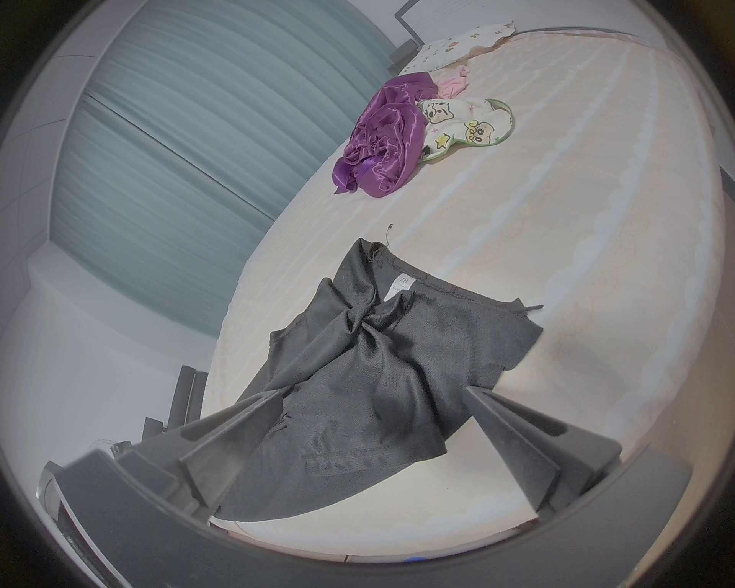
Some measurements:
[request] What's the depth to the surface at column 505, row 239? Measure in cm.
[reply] around 12.8 cm
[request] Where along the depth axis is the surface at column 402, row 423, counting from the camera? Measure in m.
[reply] around 0.104 m
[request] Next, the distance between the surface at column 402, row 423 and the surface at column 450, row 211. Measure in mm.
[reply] around 186 mm
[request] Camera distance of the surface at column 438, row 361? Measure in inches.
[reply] around 4.5 in
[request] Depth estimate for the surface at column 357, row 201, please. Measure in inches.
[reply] around 13.8 in
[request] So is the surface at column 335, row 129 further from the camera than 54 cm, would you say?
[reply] yep
